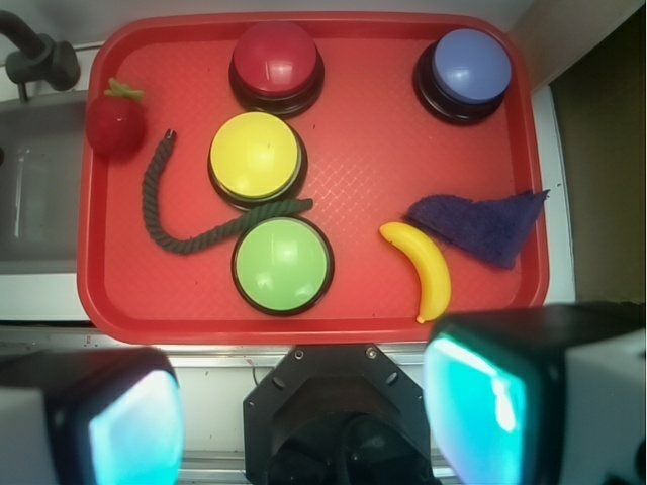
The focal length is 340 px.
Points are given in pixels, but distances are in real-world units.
[request] I'm wondering how far pixel 335,236 is from pixel 95,83.
[reply] 0.254 meters.
[request] I'm wondering how far pixel 49,156 is from pixel 69,140.
[reply] 0.024 meters.
[request] I'm wondering how far pixel 481,212 is from pixel 183,82.
[reply] 0.292 meters.
[request] What's the camera depth reading for pixel 61,309?
[reply] 0.283 meters.
[request] In this photo, does pixel 335,236 lie less than 0.2 meters from the point the shot was taken from? Yes or no?
[reply] No.
[request] Quick one: depth of pixel 183,82?
[reply] 0.299 meters.
